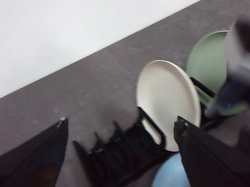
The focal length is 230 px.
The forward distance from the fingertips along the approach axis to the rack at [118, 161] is 326 mm.
